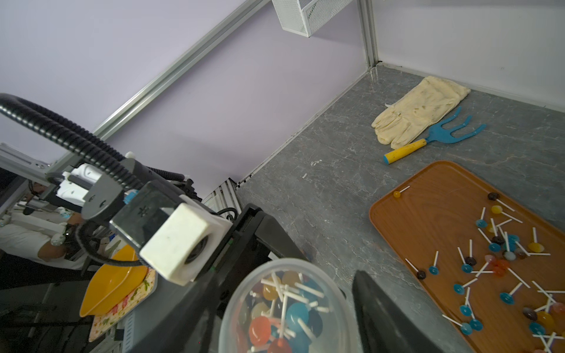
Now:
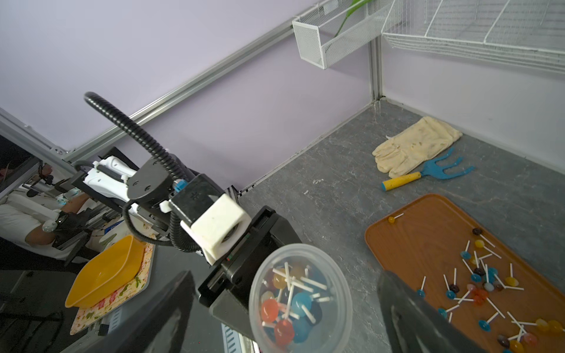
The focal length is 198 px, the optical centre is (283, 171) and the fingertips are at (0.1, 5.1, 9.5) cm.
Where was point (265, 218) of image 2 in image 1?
[250, 218]
